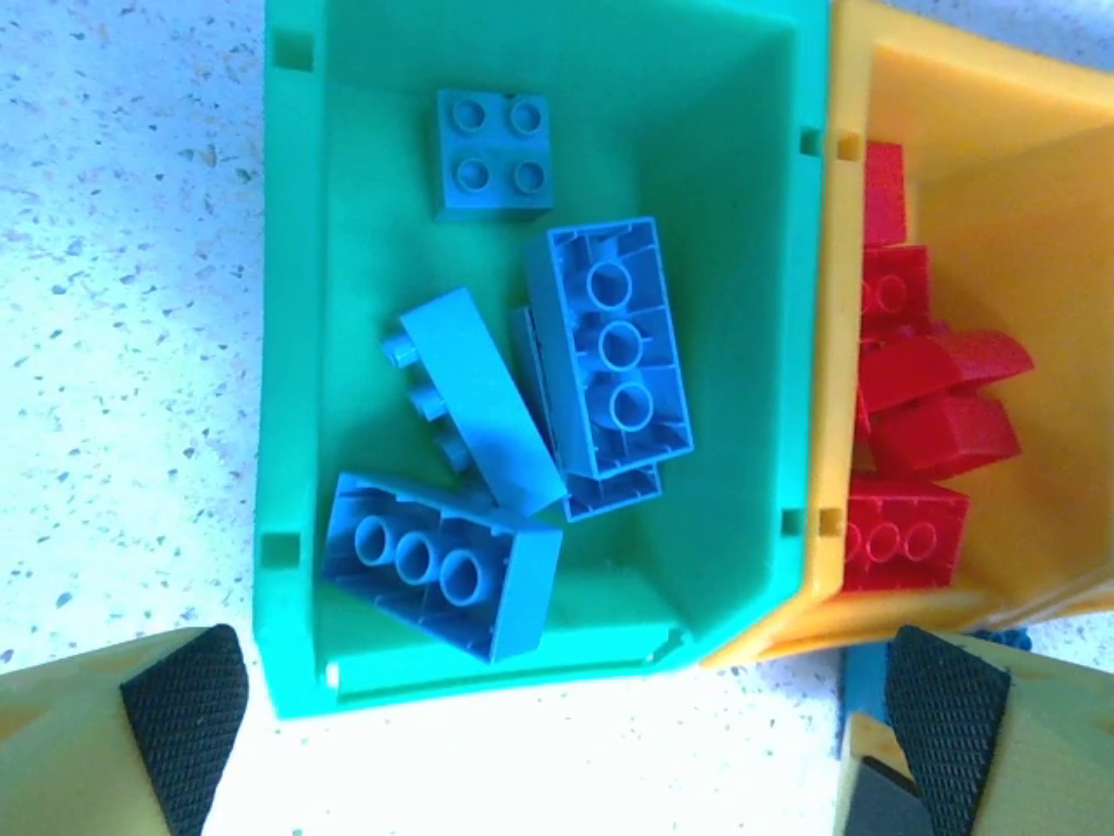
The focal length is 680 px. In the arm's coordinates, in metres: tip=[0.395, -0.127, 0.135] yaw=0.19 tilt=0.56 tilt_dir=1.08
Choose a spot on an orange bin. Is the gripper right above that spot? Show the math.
Orange bin: pixel (836, 262)
Going straight down, the gripper lands at: (454, 546)
Offset right in the picture ≈ 0.082 m
Offset up in the picture ≈ 0.068 m
Picture right, in the arm's axes = (cos(yaw), sin(yaw)) = (cos(0.19), sin(0.19)) = (0.982, 0.189)
Picture up, in the arm's axes = (-sin(yaw), cos(yaw)) = (-0.189, 0.982)
Move = offset right × picture right + offset up × picture up = 0.082 × (0.982, 0.189) + 0.068 × (-0.189, 0.982) = (0.068, 0.082) m
New position = tip + move = (0.395, -0.127) + (0.068, 0.082) = (0.463, -0.045) m
Distance to move = √(0.068² + 0.082²) = 0.107 m
Lined up (within 0.02 m)? 0.107 ≥ 0.02, so no
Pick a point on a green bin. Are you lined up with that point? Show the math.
Green bin: pixel (298, 349)
Going straight down, the gripper lands at: (454, 546)
Offset right in the picture ≈ -0.034 m
Offset up in the picture ≈ 0.045 m
Picture right, in the arm's axes = (cos(yaw), sin(yaw)) = (cos(0.19), sin(0.19)) = (0.982, 0.189)
Picture up, in the arm's axes = (-sin(yaw), cos(yaw)) = (-0.189, 0.982)
Move = offset right × picture right + offset up × picture up = -0.034 × (0.982, 0.189) + 0.045 × (-0.189, 0.982) = (-0.042, 0.038) m
New position = tip + move = (0.395, -0.127) + (-0.042, 0.038) = (0.353, -0.089) m
Distance to move = √((-0.042)² + 0.038²) = 0.057 m
Lined up (within 0.02 m)? 0.057 ≥ 0.02, so no
